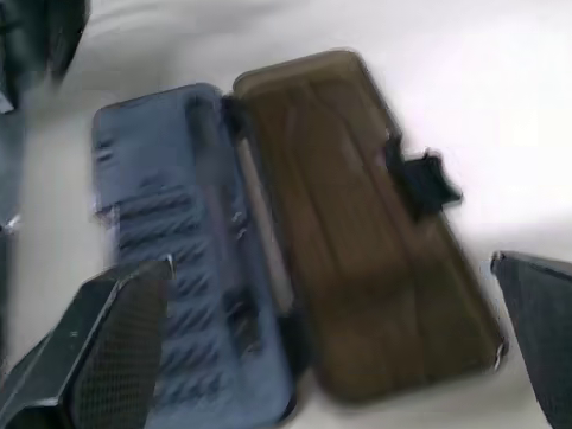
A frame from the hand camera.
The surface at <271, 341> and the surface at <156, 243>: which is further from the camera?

the surface at <156, 243>

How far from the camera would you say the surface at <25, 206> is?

0.259 m

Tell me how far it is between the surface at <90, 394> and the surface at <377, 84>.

0.253 m

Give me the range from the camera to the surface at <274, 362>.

0.183 m

